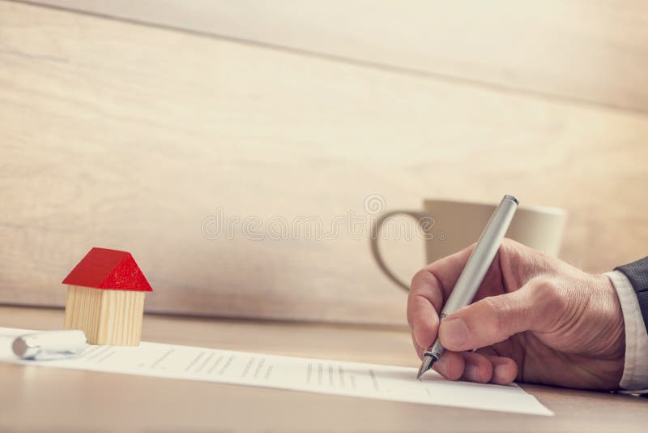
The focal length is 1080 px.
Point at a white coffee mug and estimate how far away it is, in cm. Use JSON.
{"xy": [468, 228], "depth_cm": 77.6}
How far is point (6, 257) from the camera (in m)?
0.764
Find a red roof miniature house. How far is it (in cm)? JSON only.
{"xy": [106, 297], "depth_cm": 58.2}
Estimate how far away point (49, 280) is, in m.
0.776
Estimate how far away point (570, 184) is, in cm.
95.7
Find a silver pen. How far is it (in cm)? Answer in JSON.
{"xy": [473, 272], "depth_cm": 61.7}
